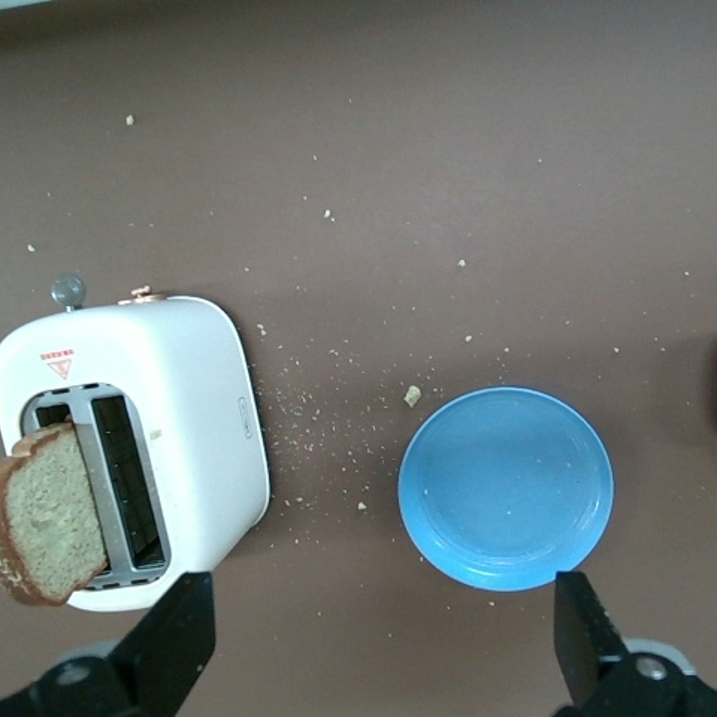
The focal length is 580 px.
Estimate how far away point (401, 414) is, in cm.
55.3
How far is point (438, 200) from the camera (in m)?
0.521
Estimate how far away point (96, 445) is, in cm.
40.6
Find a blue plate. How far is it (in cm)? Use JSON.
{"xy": [505, 487], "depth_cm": 55.2}
